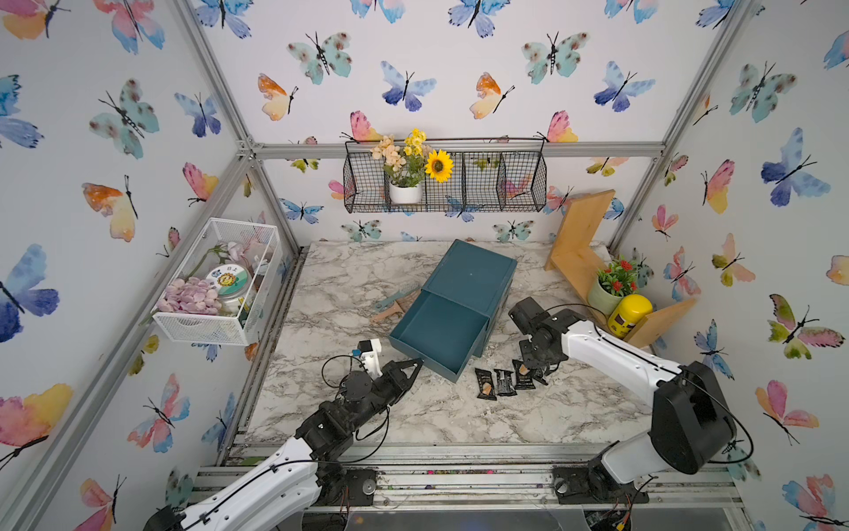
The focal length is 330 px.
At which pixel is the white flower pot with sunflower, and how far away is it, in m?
(412, 159), 0.875 m
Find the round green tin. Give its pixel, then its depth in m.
(232, 280), 0.666 m
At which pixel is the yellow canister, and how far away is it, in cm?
(632, 309), 84.2 cm
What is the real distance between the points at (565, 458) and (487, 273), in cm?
49.0
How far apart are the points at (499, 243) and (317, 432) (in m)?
0.89
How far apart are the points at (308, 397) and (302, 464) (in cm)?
37.4
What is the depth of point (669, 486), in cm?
76.4
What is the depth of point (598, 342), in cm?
55.4
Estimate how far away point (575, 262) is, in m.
1.10
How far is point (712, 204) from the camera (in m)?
0.82
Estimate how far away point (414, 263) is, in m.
1.18
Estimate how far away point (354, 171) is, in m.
0.98
